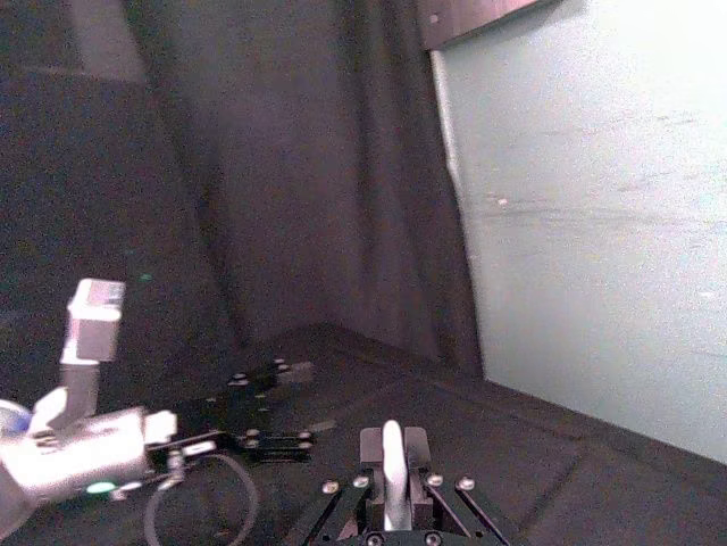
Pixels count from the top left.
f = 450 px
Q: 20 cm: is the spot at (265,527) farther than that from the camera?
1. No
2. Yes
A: 2
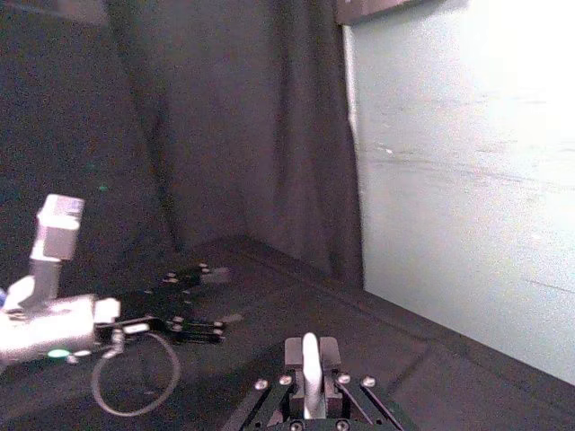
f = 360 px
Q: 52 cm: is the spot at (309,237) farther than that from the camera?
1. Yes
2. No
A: 1
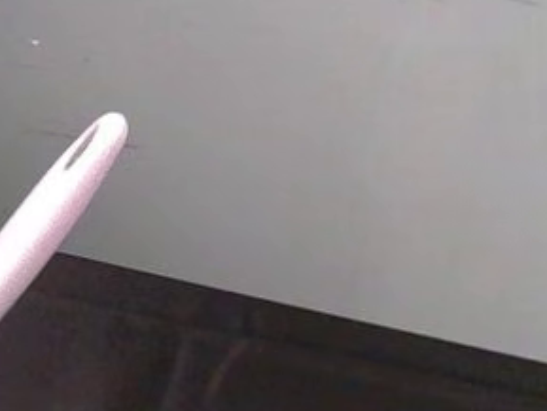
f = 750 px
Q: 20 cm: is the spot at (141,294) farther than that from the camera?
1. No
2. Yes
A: 2
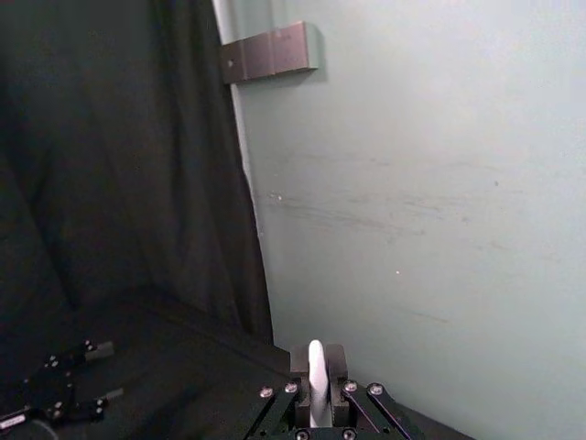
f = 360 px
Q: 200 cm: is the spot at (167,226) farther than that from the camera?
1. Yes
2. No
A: 2
